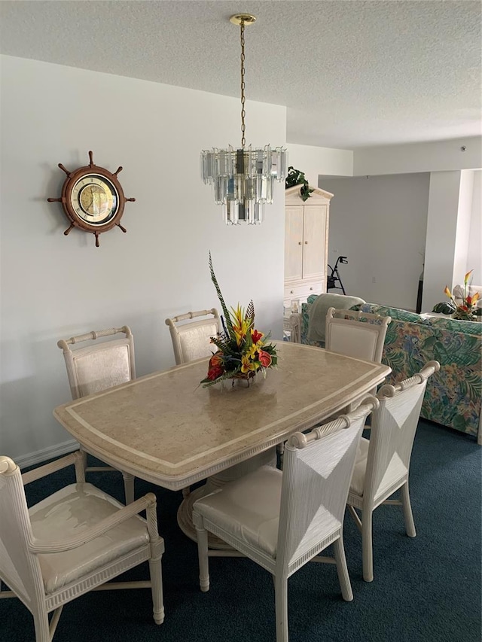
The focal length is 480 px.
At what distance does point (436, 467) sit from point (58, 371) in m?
2.61

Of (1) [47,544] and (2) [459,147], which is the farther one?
(2) [459,147]

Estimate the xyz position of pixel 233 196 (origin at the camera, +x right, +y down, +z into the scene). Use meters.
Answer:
(-0.04, -0.64, 2.48)

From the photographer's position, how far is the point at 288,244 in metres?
5.97

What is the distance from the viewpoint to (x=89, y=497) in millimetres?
2059

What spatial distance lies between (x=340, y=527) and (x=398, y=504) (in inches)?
26.5

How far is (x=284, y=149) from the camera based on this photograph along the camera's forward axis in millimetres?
2555

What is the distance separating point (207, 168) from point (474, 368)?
234 centimetres

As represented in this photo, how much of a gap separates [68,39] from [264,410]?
85.5 inches

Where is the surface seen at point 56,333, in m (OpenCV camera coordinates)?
(-1.23, 0.08, 3.22)

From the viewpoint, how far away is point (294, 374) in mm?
2727

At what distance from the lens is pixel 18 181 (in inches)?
115

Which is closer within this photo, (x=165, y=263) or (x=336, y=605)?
(x=336, y=605)

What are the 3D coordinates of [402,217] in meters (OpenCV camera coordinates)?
(2.72, -1.75, 8.12)

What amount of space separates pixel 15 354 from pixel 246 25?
231 centimetres

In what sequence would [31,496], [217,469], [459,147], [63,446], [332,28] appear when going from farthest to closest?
[459,147] → [63,446] → [31,496] → [332,28] → [217,469]

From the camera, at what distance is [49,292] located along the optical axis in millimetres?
3152

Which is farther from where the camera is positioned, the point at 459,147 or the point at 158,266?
the point at 459,147

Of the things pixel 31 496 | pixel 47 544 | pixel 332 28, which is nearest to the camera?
pixel 47 544

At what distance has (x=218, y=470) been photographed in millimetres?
1870

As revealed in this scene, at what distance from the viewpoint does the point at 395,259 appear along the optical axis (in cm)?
833

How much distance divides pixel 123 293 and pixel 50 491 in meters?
1.41

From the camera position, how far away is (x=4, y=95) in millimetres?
2820
